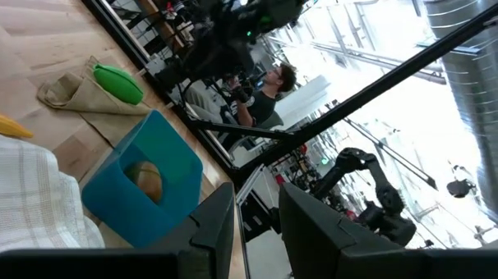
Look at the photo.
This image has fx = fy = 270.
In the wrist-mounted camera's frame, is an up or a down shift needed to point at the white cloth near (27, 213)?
Down.
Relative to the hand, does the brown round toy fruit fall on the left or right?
Left.
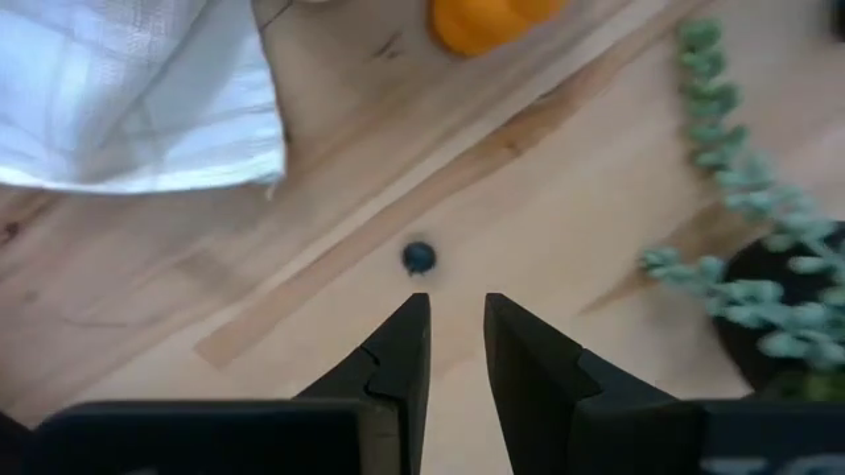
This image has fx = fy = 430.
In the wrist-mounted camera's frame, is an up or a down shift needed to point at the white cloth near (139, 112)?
Up.
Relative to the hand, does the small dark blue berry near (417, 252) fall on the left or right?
Left.
